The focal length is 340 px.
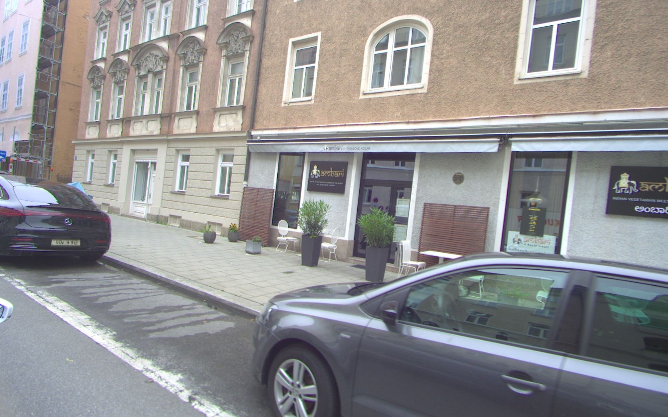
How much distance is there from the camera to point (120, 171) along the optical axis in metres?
17.5

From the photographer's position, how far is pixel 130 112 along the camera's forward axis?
17.1 metres

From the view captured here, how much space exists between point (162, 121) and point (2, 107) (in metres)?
18.8

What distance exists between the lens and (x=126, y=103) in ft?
57.4

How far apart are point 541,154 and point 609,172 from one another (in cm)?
197

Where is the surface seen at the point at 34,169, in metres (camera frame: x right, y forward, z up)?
(-21.49, 24.50, 3.36)

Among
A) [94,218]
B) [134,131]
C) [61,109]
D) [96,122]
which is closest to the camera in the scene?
[94,218]

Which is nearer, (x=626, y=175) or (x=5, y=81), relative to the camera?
(x=626, y=175)

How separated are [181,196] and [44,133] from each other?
16.5m

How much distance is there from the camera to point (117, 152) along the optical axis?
18166 millimetres

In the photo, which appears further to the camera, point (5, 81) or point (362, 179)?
point (5, 81)

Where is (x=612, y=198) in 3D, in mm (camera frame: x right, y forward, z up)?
(5382, 6669, 352)

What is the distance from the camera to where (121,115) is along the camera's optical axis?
697 inches

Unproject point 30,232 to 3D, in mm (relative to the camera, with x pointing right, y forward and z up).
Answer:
(-5001, 5634, -227)

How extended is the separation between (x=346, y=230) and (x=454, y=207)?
3183mm

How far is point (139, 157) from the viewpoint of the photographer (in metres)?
16.9

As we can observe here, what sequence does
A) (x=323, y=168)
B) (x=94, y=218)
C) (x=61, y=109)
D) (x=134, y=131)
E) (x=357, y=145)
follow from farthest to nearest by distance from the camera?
(x=61, y=109)
(x=134, y=131)
(x=323, y=168)
(x=357, y=145)
(x=94, y=218)

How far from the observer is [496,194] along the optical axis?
785cm

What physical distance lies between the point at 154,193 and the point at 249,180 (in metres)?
6.71

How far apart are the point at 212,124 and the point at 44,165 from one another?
15792mm

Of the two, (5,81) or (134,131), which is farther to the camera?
(5,81)

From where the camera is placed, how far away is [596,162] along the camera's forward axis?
6.87m

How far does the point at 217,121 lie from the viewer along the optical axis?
13398 mm
